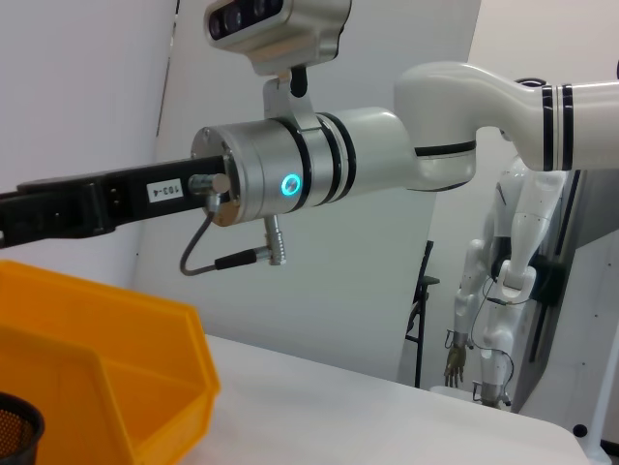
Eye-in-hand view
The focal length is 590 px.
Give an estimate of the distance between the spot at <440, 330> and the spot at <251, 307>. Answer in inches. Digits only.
79

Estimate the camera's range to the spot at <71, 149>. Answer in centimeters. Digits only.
64

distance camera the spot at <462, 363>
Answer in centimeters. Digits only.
239

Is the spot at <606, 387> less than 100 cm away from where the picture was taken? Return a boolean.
False

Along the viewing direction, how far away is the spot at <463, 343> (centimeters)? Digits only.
238

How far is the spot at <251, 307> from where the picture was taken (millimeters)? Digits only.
844

